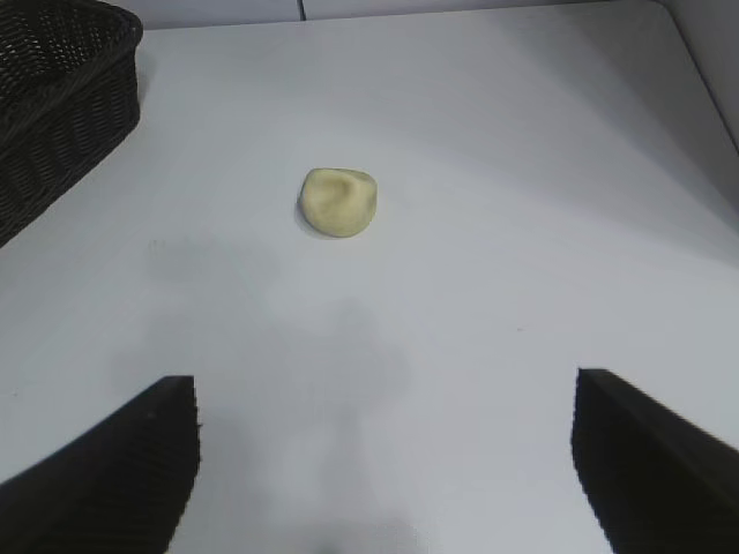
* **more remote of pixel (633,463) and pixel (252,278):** pixel (252,278)
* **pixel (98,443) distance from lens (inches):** 3.6
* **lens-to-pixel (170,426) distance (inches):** 4.3
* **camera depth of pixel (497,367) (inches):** 14.7
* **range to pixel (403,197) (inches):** 18.8
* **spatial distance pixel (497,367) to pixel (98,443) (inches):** 12.1
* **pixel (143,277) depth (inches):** 17.6
